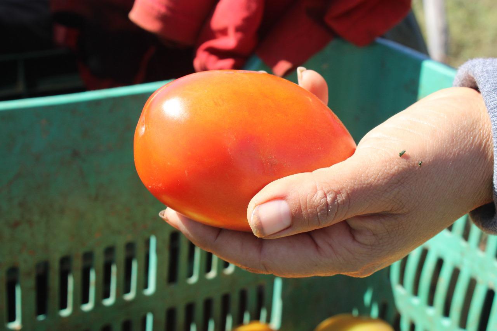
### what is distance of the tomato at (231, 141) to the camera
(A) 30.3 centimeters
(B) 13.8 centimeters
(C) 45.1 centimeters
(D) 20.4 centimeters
(A)

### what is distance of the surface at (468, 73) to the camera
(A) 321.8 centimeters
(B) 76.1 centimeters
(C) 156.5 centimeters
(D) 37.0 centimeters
(D)

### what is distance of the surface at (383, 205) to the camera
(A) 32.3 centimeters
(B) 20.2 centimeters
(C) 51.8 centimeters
(A)

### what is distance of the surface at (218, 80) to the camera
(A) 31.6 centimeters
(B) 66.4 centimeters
(A)

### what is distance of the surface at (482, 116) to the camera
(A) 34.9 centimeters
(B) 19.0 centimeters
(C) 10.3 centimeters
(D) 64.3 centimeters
(A)

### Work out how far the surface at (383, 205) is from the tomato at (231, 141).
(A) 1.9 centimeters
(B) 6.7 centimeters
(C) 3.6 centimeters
(B)

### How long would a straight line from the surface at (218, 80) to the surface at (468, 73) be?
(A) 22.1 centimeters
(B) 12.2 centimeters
(B)

